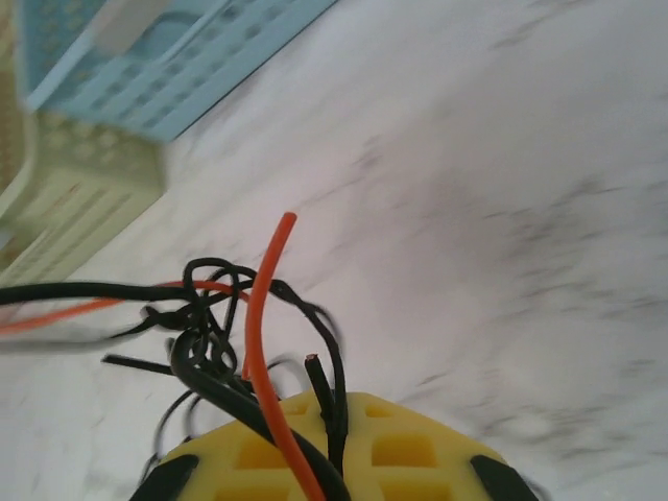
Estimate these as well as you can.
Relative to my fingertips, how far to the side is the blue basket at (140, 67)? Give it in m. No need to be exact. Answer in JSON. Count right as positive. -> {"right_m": -0.10}
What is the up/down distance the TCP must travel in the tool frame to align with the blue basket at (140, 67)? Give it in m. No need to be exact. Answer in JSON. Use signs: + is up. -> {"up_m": 0.07}
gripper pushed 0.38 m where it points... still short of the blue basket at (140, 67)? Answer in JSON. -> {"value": false}
